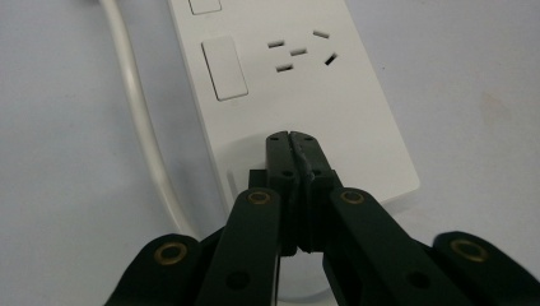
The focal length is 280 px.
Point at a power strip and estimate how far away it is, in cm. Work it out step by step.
Location: (319, 103)
Edge pixels: (201, 121), (375, 74)
Size in pixels = sqrt((375 - 201)^2 + (121 - 74)^2) = 180 px
Physical size ≈ 8.3 cm
Depth = focal length * physical size / size in pixels = 280 * 8.3 / 180 = 12.9 cm
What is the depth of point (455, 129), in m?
0.16
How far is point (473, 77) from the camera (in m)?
0.17
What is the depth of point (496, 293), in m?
0.05
